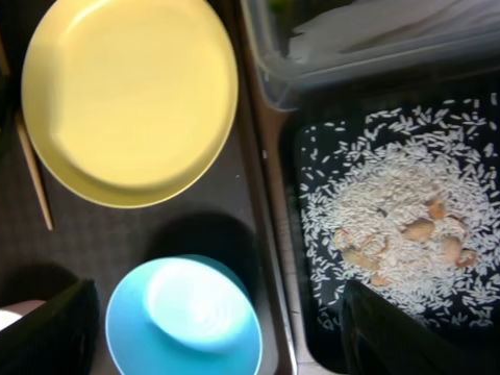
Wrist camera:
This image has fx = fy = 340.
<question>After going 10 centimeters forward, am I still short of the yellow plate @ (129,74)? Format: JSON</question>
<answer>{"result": true}</answer>
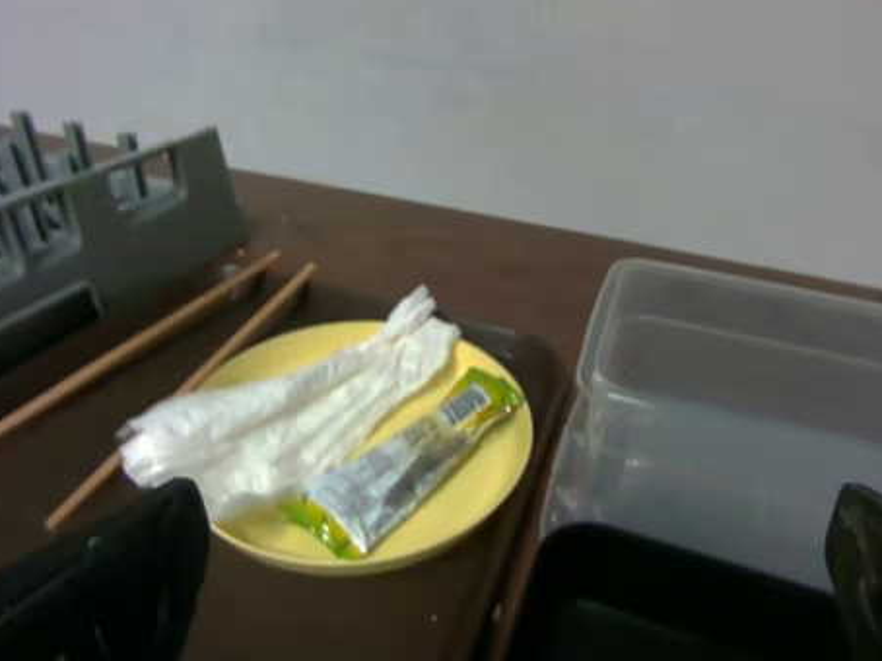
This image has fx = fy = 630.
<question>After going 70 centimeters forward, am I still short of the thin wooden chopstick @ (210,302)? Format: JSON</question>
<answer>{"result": false}</answer>
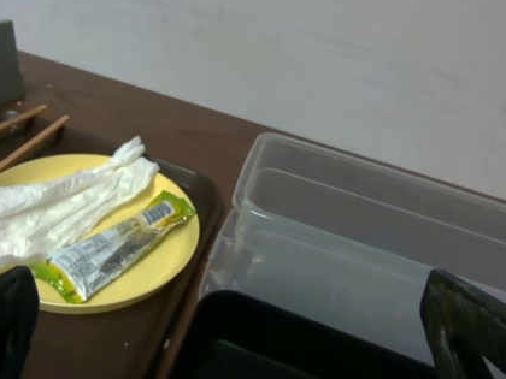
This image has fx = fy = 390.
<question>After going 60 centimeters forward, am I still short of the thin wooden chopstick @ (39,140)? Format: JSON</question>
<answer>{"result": false}</answer>
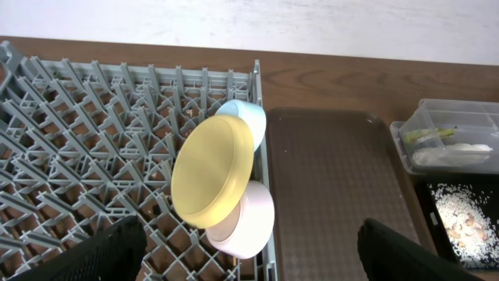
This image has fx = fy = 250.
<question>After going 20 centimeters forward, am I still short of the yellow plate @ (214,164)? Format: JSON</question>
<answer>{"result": true}</answer>
